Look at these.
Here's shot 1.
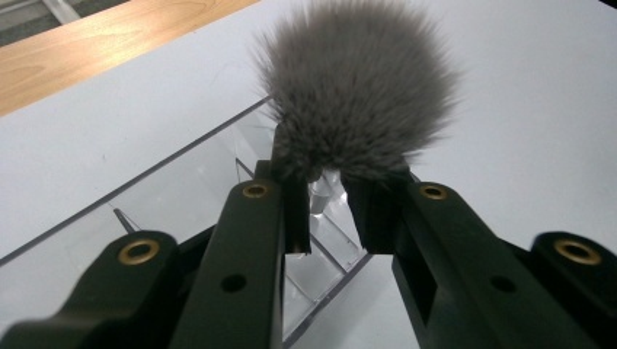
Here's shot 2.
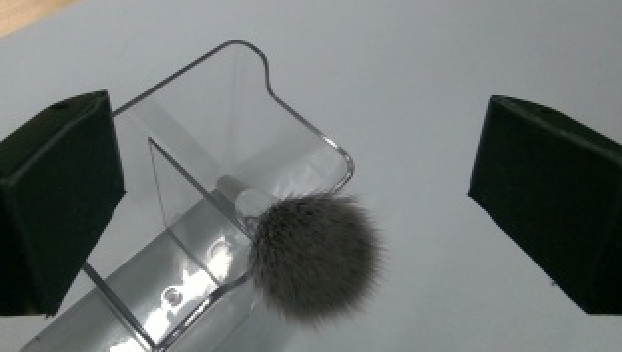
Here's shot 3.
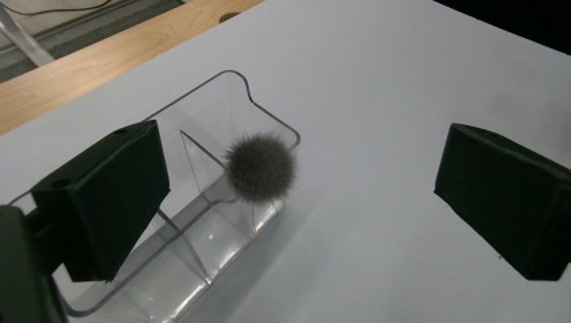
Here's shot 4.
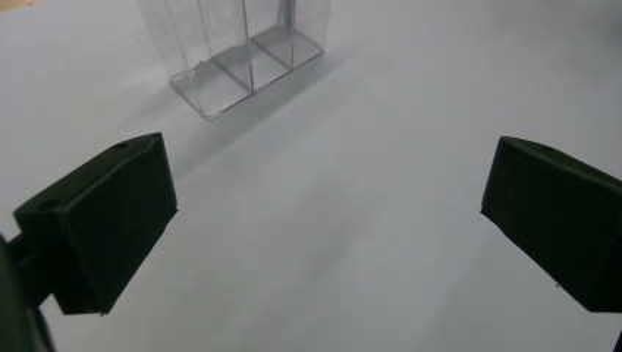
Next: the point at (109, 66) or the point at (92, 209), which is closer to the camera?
the point at (92, 209)
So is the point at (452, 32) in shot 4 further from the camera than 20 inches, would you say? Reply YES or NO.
NO
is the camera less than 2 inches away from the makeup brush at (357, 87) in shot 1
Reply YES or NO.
NO
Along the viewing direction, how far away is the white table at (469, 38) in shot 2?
13.0 inches
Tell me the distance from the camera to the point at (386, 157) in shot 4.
8.9 inches
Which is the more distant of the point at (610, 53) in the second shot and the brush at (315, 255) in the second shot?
the point at (610, 53) in the second shot
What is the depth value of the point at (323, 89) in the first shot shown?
3.3 inches
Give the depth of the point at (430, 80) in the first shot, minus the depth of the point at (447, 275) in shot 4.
-3.9 inches
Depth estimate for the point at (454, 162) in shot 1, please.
8.9 inches
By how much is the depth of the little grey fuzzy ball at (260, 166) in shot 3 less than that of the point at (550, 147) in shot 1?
5.4 inches
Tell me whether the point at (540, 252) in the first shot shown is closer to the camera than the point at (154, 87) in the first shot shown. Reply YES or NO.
YES
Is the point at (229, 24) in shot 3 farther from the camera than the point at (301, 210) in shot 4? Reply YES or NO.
YES
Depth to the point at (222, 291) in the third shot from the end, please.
4.2 inches
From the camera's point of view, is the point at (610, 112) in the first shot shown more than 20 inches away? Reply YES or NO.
NO
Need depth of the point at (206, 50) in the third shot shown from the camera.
13.5 inches
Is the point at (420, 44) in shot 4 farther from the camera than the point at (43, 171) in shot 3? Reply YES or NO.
YES
